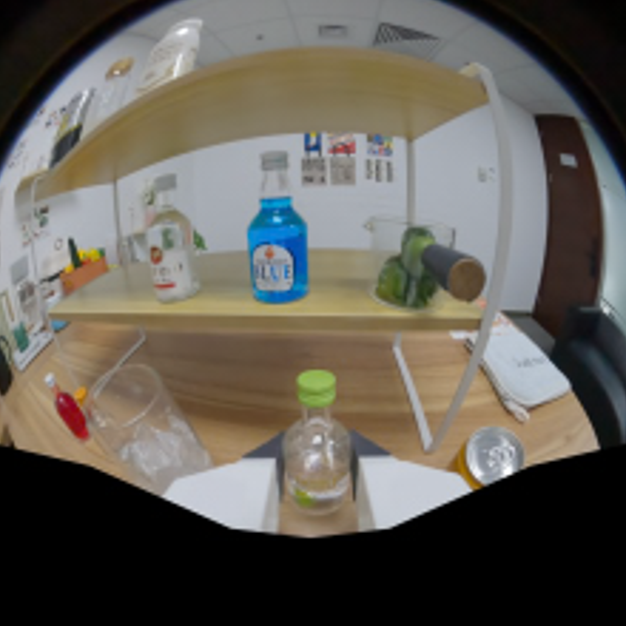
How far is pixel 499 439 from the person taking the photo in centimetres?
11.5

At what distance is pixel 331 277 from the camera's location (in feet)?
0.69

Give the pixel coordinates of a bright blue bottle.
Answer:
[277, 248]

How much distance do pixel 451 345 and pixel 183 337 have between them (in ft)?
1.61

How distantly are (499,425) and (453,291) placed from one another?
26.3 cm

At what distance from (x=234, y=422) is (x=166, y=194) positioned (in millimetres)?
242

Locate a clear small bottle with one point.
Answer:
(317, 462)

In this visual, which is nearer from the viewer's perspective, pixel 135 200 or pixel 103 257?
pixel 103 257

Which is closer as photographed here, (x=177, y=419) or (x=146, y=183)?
(x=177, y=419)

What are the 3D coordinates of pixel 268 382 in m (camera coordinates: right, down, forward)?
(-0.059, 0.094, 0.322)

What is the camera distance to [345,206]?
1776mm

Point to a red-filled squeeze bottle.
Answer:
[72,411]

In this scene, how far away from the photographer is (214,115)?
154mm

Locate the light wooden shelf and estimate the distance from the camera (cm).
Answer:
(334,311), 14.9 cm

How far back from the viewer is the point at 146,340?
1.361ft

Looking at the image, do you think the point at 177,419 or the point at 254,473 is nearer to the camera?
the point at 254,473

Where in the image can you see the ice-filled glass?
(146, 425)

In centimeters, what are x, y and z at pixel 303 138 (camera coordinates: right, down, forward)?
(-7.2, -133.7, 155.0)

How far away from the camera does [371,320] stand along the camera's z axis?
145 millimetres

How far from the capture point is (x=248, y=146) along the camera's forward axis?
1.59 m

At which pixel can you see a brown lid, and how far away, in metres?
[465,280], 0.087 metres

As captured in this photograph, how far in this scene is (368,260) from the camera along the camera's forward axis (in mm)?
269

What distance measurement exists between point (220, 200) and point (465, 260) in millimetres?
2091
